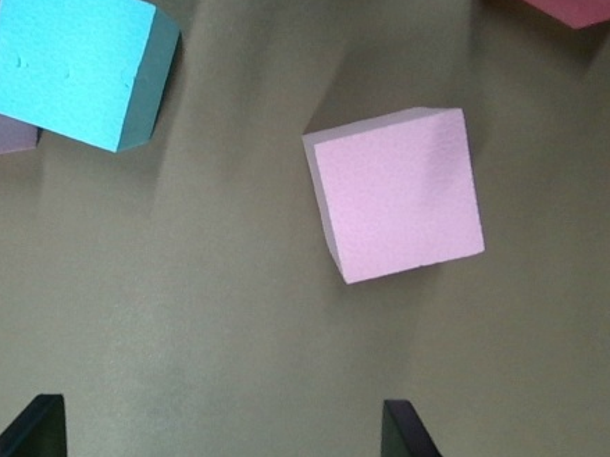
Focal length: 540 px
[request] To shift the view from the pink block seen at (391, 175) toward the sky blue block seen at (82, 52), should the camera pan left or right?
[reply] left
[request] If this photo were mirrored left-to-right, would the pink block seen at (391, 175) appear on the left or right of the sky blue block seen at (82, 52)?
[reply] left
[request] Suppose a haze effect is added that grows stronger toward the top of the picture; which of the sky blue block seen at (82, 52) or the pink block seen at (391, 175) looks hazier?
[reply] the sky blue block
